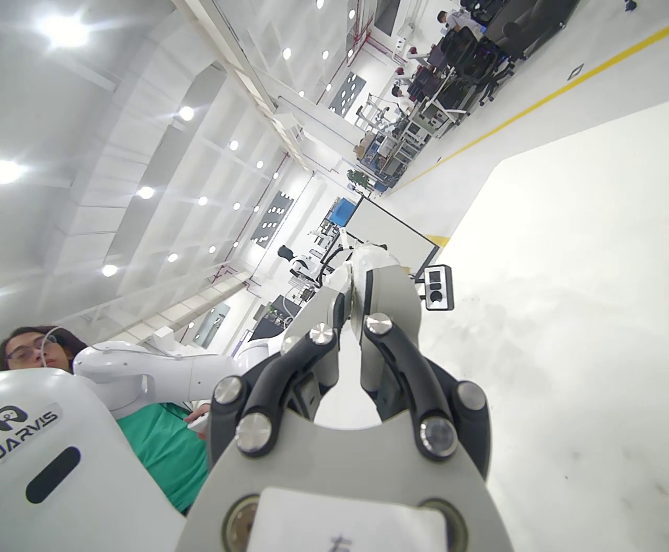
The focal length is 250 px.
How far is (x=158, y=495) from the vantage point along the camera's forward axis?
32.4 cm

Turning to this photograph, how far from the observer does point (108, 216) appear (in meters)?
3.17

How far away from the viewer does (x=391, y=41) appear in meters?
6.02

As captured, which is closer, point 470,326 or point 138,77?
point 470,326

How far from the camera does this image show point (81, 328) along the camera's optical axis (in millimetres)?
3611

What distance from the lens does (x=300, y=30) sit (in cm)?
419.4

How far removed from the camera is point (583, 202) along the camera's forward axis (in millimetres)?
336

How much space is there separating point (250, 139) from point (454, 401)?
19.090 feet

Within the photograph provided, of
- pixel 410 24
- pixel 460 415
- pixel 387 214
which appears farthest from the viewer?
pixel 410 24

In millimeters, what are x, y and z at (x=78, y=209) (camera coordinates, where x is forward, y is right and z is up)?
(2759, -3122, 671)

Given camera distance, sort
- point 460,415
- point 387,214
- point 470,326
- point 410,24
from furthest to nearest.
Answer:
point 410,24
point 387,214
point 470,326
point 460,415

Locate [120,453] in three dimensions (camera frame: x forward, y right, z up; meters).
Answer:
(0.308, -0.298, -0.258)

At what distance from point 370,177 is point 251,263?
12.457ft

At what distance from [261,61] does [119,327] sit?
530.4 centimetres

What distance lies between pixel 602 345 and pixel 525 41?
4829mm

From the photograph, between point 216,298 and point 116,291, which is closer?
point 116,291

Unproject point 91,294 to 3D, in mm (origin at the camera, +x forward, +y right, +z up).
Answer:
(3521, -3728, -444)

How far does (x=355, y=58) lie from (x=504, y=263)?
794.9cm

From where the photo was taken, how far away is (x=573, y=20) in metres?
2.51

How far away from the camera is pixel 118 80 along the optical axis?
239.4 centimetres

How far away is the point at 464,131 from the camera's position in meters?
4.15

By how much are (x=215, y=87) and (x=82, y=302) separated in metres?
3.79

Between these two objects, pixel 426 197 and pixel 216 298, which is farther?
pixel 216 298
